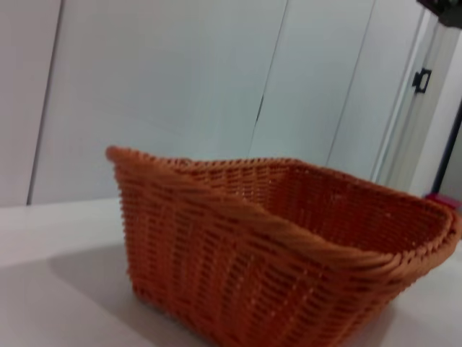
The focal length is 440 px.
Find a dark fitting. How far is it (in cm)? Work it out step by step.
Position in the image: (422, 78)
Opposite edges: (417, 93), (424, 68)
Size in the image = sqrt((424 - 417)**2 + (93 - 68)**2) = 26 px
Actual size ~ 13.8 cm
Depth = focal length * actual size / size in the image = 440 * 13.8 / 26 = 233.5 cm
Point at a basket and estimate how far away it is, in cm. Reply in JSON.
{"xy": [289, 246], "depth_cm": 21.0}
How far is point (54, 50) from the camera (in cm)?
41.1
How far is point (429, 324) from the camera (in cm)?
38.1
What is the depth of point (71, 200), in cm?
48.1
